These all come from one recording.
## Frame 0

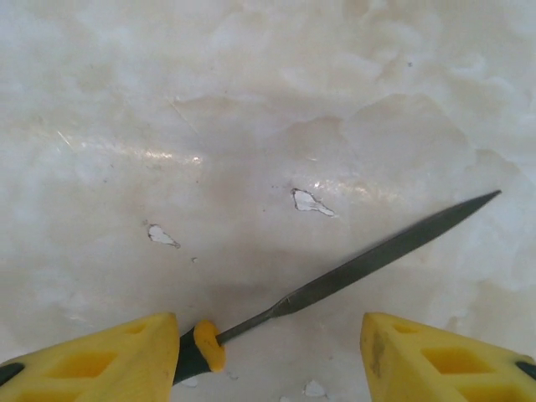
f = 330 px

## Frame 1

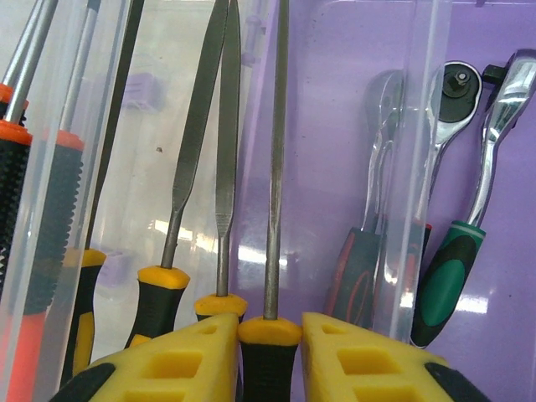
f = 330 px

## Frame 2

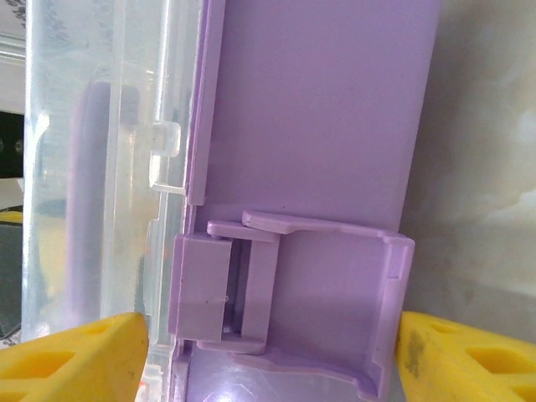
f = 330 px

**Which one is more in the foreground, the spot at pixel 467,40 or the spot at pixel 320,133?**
spot at pixel 320,133

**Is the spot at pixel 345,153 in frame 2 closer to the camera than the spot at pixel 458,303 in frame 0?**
yep

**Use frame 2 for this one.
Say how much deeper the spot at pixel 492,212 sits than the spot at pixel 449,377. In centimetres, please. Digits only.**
5.1

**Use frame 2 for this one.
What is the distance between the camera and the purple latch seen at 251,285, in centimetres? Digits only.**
8.4

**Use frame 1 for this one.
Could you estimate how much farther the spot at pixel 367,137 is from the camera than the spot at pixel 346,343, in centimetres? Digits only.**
11.1

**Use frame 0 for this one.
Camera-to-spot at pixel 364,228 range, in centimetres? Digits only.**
11.8

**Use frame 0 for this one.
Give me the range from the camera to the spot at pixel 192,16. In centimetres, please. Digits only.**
10.5

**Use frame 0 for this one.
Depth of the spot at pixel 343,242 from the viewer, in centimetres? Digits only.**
11.8

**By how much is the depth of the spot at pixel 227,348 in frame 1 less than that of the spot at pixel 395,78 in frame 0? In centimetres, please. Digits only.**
3.8

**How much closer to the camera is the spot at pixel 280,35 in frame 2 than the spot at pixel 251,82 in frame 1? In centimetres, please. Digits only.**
11.7

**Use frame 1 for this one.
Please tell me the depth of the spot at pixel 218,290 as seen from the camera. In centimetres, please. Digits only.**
10.9

